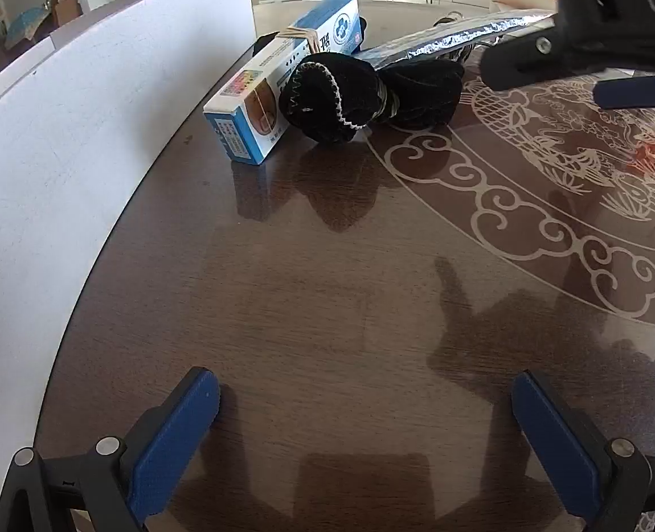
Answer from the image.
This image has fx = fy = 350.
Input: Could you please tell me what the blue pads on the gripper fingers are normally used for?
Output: Gripping objects
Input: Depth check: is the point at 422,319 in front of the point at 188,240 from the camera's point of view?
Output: yes
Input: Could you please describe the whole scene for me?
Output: A shiny brown surface with a pale decorative pattern at the upper right fills most of the view, bordered by a white curved edge on the left. Near the top are a blue and white box, a black fabric bundle and something silvery. Dark gripper fingers with blue pads reach in from the bottom corners, and another dark gripper-like part is at the upper right.
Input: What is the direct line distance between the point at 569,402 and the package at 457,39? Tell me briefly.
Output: Around 22.4 cm.
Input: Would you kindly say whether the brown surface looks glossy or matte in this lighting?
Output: Glossy, with visible reflections
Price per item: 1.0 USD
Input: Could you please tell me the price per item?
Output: 1.0 USD
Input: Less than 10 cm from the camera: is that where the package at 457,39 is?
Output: no
